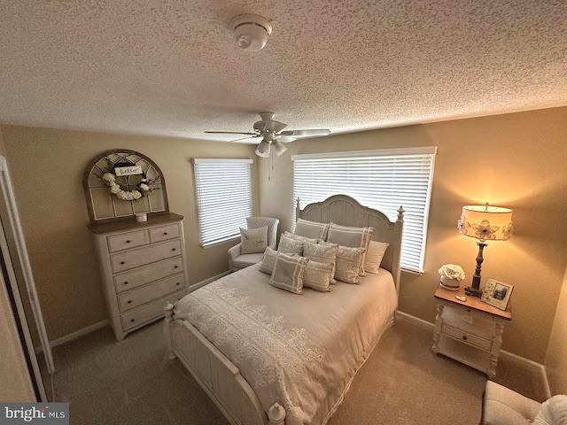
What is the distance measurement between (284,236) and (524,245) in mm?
2348

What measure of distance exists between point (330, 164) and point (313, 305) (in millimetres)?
2048

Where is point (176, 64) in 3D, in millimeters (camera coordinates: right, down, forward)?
(-484, -673, 1003)

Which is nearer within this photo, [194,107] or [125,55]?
[125,55]

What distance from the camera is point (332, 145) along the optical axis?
319 centimetres

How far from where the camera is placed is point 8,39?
0.77 meters

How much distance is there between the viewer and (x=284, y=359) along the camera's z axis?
142 cm

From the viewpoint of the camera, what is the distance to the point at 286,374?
1362mm

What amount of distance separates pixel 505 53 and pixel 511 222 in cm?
174

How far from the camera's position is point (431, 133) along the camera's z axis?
7.89ft

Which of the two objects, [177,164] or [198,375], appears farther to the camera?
[177,164]

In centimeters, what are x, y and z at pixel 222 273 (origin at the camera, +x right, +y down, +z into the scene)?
(-109, 109, 397)

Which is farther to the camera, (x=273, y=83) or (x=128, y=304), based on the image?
(x=128, y=304)

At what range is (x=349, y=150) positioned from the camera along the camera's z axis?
3.03m

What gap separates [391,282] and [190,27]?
2738 mm

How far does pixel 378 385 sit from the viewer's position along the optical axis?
1959mm

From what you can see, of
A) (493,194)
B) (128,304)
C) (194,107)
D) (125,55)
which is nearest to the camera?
(125,55)

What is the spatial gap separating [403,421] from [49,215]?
12.4 feet

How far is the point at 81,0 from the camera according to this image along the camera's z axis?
612 mm

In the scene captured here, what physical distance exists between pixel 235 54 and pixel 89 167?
8.35 feet

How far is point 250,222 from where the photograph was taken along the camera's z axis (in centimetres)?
397

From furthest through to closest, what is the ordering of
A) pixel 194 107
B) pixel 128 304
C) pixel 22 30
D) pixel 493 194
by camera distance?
pixel 128 304
pixel 493 194
pixel 194 107
pixel 22 30

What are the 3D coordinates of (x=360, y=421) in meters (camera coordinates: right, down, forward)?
(0.58, 1.59, 1.68)
